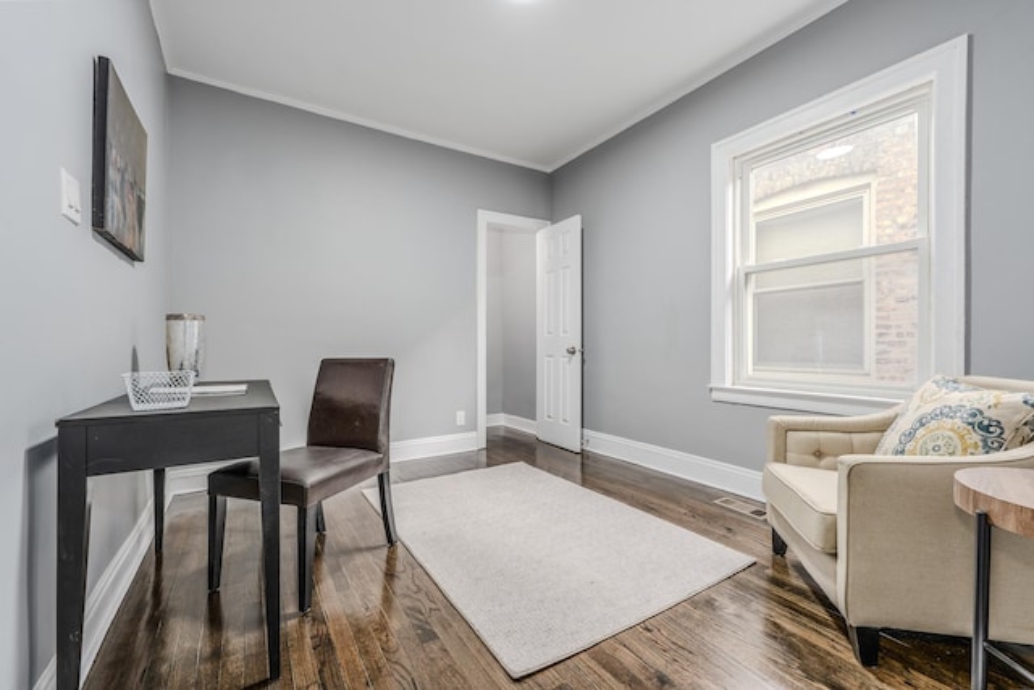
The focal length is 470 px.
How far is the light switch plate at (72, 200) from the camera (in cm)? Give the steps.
Opposite edges: (69, 172), (72, 222)
Actual span ~ 14.5 cm
Apparent span = sqrt((72 - 69)**2 + (222 - 172)**2) = 50 px
Distance = focal length * actual span / apparent span = 470 * 14.5 / 50 = 136.3 cm
